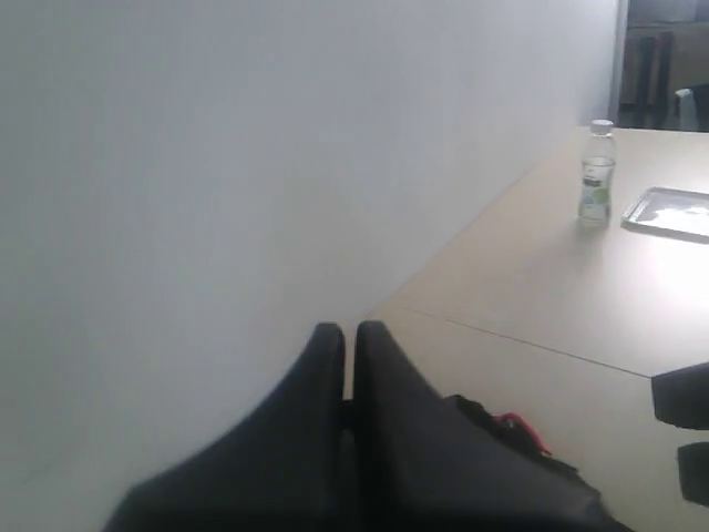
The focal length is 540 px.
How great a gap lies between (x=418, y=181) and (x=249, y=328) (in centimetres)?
40.5

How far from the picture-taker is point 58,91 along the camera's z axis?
0.441 m

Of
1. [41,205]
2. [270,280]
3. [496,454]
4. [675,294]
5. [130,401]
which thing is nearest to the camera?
[496,454]

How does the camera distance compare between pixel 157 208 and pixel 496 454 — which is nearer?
pixel 496 454

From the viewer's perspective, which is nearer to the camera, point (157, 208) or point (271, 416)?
point (271, 416)

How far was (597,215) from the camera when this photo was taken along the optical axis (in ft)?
3.541

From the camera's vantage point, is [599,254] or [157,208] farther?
[599,254]

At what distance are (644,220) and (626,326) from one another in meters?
0.361

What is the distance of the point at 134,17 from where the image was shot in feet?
1.527

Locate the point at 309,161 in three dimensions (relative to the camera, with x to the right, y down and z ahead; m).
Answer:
(-0.054, -0.103, 0.698)

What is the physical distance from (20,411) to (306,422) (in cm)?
51.8

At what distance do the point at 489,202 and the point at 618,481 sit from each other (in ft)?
2.271

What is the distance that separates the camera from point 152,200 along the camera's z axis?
533 mm

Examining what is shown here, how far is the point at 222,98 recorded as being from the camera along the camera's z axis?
1.860 feet

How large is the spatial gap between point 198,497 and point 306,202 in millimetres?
663

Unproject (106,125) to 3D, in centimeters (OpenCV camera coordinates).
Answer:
(-21.4, -10.1, 48.0)

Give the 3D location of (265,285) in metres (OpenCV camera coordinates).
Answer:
(-0.109, 0.056, 0.687)

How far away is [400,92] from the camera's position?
82.6cm

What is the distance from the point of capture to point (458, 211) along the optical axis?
1.077 metres

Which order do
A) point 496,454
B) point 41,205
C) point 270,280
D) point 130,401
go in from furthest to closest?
1. point 270,280
2. point 130,401
3. point 41,205
4. point 496,454

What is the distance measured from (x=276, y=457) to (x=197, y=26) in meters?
0.524

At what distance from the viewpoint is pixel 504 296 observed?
910 mm

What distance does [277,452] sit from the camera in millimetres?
66
